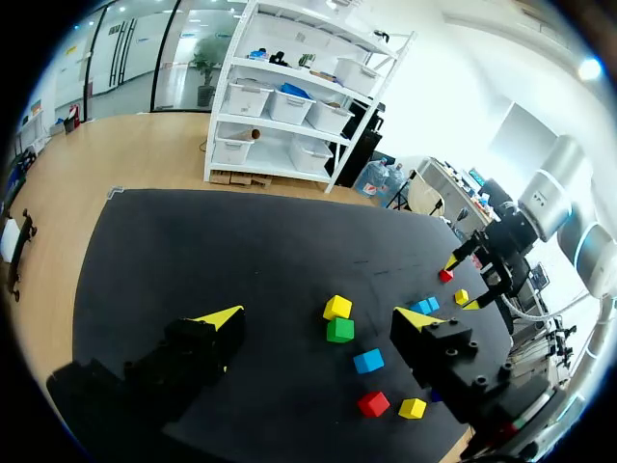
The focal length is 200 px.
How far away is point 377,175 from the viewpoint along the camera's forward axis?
6.683ft

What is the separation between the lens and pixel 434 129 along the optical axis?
2.229 m

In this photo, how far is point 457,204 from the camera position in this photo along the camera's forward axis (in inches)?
104.38

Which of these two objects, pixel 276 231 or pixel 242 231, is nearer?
pixel 242 231

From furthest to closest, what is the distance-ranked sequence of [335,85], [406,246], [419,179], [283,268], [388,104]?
[388,104] > [419,179] > [335,85] > [406,246] > [283,268]

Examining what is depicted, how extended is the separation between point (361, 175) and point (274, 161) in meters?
1.000

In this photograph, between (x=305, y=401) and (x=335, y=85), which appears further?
(x=335, y=85)

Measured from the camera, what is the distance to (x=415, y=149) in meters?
2.463

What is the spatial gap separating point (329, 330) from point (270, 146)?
6.267 ft

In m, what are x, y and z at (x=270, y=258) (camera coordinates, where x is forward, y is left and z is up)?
(0.331, 0.079, -0.039)

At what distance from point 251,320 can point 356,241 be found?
0.945 feet

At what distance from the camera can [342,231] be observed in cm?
45.5

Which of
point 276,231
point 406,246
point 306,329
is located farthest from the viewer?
point 406,246

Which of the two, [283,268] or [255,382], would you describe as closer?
[255,382]

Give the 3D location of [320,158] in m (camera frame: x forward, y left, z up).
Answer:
(1.653, -0.023, 0.660)

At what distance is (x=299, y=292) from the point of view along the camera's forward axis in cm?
31.2

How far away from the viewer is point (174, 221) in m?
0.292

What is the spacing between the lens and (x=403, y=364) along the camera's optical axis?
0.936ft

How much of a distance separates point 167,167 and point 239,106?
87.3 centimetres

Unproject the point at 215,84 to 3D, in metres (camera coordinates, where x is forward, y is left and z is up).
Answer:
(2.064, 1.497, 2.212)

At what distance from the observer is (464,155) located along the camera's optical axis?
2.467 metres

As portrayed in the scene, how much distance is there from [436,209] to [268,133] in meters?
1.705

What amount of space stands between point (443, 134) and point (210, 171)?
301.1 centimetres
